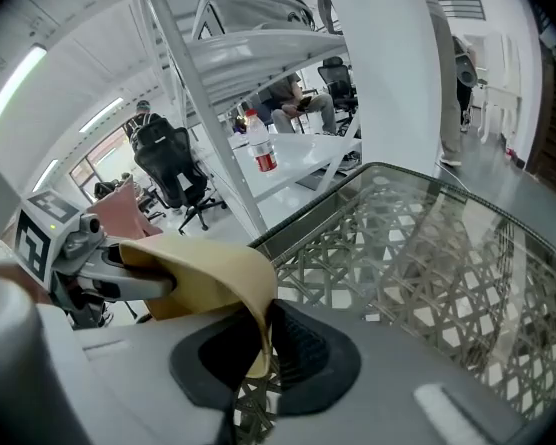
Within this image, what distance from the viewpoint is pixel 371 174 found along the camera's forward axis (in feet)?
0.978

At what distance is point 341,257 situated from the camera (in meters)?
0.192

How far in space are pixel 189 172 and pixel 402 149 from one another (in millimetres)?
1602

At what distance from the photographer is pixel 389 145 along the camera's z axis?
37.5cm

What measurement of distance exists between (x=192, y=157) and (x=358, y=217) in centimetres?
159.9

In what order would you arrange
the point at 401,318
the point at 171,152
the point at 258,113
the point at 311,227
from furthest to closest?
the point at 258,113, the point at 171,152, the point at 311,227, the point at 401,318

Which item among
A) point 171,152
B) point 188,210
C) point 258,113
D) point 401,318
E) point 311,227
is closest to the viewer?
point 401,318

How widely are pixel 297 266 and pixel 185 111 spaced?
0.920 metres

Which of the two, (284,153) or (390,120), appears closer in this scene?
(390,120)

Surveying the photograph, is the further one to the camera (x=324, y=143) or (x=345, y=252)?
(x=324, y=143)

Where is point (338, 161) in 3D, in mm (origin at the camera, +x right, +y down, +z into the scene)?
(215, -217, 501)

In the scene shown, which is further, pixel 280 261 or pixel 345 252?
pixel 280 261

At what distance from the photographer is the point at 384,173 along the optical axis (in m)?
0.287

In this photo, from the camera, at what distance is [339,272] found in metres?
0.177

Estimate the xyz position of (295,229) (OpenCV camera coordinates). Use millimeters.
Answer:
(29, 12, 249)

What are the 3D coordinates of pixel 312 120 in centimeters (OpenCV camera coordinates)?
(40.8, -118.8, 156.3)

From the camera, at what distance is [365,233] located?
20.9 cm

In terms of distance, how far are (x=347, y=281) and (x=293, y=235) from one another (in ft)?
0.359

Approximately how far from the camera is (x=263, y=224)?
444 mm

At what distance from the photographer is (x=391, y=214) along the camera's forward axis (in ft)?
0.712

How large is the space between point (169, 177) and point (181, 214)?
105.4cm

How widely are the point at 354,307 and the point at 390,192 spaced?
225 millimetres

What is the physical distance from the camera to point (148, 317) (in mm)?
179
